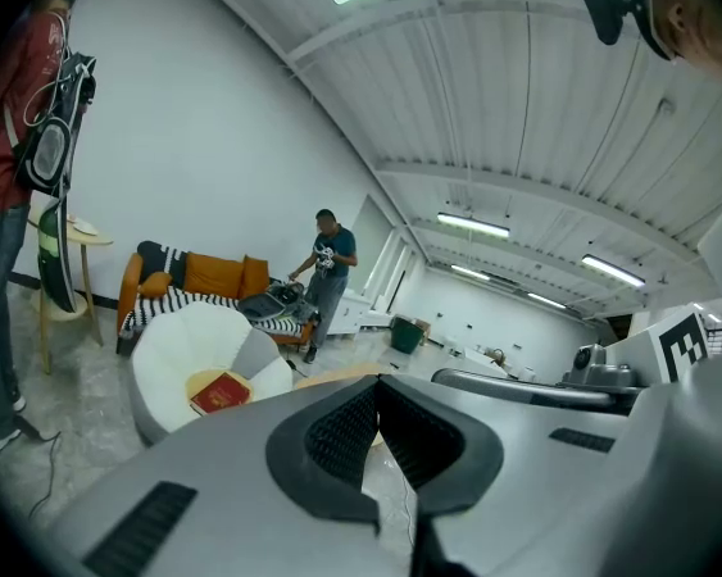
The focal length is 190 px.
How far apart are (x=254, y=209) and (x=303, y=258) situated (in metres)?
0.93

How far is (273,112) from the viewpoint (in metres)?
1.46

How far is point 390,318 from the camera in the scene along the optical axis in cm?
597.6

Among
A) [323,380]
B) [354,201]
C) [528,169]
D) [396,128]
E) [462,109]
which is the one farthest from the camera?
[354,201]

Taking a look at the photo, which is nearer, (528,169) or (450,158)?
(528,169)

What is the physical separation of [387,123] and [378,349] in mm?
3664

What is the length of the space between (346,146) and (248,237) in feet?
6.01

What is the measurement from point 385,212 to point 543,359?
5818 mm

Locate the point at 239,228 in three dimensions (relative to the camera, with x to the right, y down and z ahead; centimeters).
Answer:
(-125.3, -59.2, 176.5)

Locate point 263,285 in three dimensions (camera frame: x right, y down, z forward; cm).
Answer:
(-105.8, -2.7, 200.1)

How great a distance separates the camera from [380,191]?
3348 millimetres

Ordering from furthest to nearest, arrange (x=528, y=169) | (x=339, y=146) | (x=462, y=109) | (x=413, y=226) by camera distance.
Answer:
(x=413, y=226), (x=339, y=146), (x=528, y=169), (x=462, y=109)

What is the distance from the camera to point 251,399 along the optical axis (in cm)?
92.6

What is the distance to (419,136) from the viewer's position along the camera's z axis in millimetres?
1889

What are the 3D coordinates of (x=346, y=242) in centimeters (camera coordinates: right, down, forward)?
(-15.5, -48.6, 202.8)

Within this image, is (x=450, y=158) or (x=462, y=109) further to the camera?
(x=450, y=158)

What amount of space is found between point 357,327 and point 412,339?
1264 millimetres

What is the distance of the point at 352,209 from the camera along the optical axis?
2978mm

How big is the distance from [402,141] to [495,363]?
13.932ft

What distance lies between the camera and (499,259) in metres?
4.20

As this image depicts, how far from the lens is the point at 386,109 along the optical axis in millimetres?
1674

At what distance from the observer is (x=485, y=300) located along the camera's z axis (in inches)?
198.14

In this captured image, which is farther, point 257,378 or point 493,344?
point 493,344
